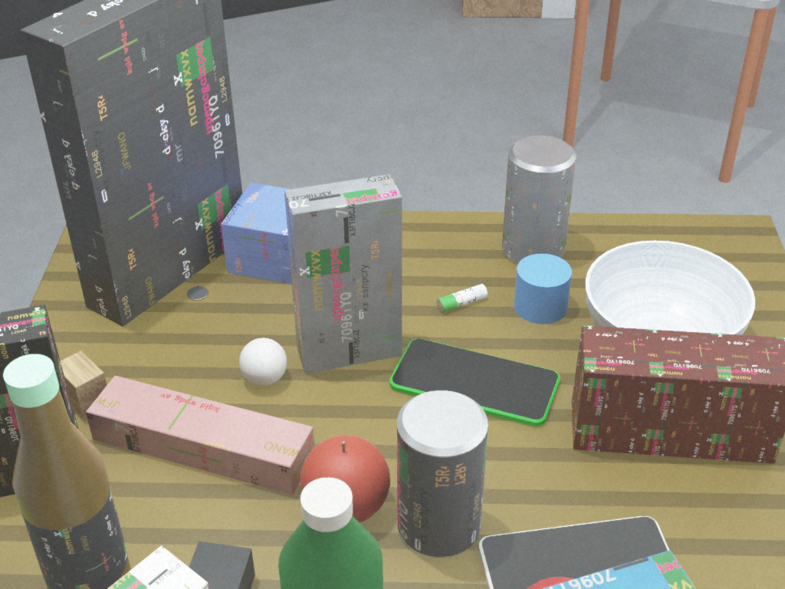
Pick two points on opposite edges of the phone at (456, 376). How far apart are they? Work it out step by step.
Physical size ≈ 14.4 cm
Edges: (399, 362), (552, 400)
Apparent size = √((552 - 399)² + (400 - 362)²) = 158 px
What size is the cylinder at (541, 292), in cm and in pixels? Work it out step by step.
Physical size ≈ 6.8 cm
Edges: (539, 324), (545, 254)
Apparent size = √((545 - 539)² + (324 - 254)²) = 70 px
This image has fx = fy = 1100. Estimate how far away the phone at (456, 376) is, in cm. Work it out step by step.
Depth = focal length · physical size / apparent size = 1100 · 14.4 / 158 = 100.3 cm
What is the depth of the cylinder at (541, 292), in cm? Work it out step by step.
Depth = focal length · physical size / apparent size = 1100 · 6.8 / 70 = 106.9 cm
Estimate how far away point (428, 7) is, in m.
3.32
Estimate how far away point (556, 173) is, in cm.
105.4
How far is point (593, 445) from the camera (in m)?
0.93
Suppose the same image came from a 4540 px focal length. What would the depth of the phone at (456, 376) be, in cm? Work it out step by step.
Depth = focal length · physical size / apparent size = 4540 · 14.4 / 158 = 413.8 cm
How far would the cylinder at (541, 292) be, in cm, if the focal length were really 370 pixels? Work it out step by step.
Depth = focal length · physical size / apparent size = 370 · 6.8 / 70 = 35.9 cm
